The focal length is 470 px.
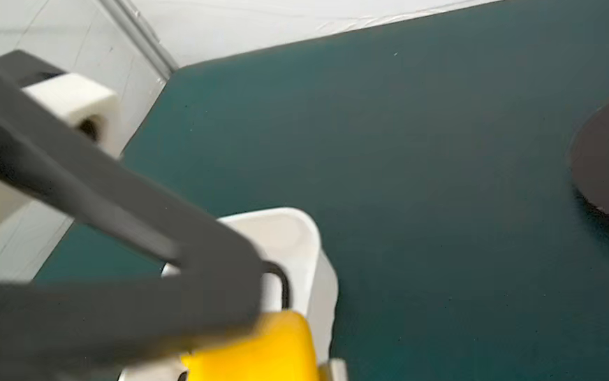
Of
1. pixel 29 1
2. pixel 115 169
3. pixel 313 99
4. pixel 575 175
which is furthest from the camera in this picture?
pixel 29 1

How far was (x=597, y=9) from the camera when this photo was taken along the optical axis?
0.492m

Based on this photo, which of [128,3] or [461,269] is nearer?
[461,269]

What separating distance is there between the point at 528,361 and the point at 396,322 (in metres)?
0.092

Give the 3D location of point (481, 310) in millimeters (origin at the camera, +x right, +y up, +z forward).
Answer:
(126, -81, 355)

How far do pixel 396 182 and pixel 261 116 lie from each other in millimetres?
250

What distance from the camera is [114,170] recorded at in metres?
0.075

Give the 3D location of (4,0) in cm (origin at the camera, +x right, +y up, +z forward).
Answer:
(-43.9, 25.9, 64.3)

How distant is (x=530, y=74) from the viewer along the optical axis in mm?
478

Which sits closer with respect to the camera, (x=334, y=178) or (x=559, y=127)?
(x=559, y=127)

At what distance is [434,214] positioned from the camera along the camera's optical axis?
42.6cm

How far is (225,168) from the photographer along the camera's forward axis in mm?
607

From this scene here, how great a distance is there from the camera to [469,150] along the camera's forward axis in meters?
0.453

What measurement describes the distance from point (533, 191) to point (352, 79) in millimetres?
276

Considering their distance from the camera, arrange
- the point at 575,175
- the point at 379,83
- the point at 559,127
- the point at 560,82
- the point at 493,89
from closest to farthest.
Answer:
the point at 575,175
the point at 559,127
the point at 560,82
the point at 493,89
the point at 379,83

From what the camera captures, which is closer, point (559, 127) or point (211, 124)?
point (559, 127)

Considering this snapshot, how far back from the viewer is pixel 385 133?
1.697 feet

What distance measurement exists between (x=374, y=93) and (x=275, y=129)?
133mm

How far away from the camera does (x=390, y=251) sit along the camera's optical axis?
42.1 cm

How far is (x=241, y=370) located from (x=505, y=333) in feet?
1.005

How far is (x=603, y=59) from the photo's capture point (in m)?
0.450

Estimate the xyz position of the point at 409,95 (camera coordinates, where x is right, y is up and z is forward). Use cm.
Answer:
(11.4, 9.8, 53.7)

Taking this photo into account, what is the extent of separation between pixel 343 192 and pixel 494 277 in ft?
0.553
